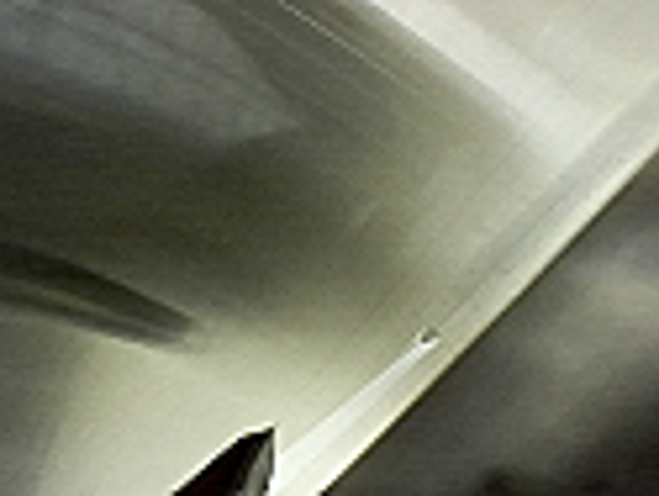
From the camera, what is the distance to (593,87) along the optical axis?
0.510 ft

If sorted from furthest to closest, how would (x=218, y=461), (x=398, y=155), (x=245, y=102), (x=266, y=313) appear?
(x=266, y=313)
(x=398, y=155)
(x=245, y=102)
(x=218, y=461)

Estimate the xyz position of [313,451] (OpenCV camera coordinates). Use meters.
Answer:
(-0.007, 0.099, 0.233)

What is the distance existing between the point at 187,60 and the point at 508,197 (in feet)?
0.38

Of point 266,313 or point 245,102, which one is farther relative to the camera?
point 266,313

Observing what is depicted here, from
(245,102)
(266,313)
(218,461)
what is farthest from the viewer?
(266,313)

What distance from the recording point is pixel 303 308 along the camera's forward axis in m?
0.17

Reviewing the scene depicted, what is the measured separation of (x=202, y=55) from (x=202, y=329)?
0.289 ft

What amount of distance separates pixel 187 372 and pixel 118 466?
5.6 cm

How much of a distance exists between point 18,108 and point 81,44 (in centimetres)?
2.0

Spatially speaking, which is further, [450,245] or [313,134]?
[450,245]

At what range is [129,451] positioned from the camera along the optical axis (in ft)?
0.61

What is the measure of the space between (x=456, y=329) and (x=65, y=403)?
148 millimetres

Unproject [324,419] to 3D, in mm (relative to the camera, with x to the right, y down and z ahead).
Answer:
(-2, 79, 219)

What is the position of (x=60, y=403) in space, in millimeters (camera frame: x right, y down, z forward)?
(-87, 51, 163)

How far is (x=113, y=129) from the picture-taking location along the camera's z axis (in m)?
0.12

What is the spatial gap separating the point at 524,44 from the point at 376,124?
50mm

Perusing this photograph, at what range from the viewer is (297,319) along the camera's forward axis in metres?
0.17

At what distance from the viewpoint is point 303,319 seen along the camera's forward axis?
0.567 ft

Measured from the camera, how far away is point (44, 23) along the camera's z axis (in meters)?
0.10

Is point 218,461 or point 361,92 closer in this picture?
point 218,461

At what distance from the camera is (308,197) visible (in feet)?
0.47

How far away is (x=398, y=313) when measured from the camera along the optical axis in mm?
189
